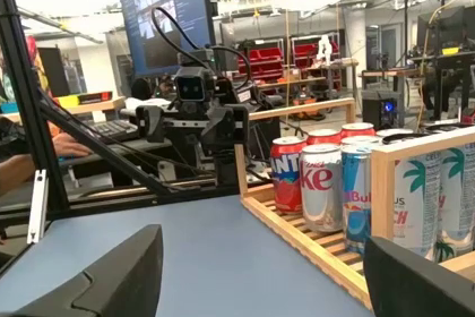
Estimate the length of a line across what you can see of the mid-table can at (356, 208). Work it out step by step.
Actual size ~ 13.3 cm
Edge pixels: (356, 146), (356, 251)
Size in the image = 251 - 146 = 105 px
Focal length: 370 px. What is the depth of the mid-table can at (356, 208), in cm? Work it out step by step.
Distance from the camera = focal length * actual size / size in the image = 370 * 13.3 / 105 = 46.9 cm
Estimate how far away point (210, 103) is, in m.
0.604
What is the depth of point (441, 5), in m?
4.636
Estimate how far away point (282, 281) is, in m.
0.440
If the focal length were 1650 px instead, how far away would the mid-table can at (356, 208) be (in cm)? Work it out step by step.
Distance from the camera = focal length * actual size / size in the image = 1650 * 13.3 / 105 = 209.0 cm
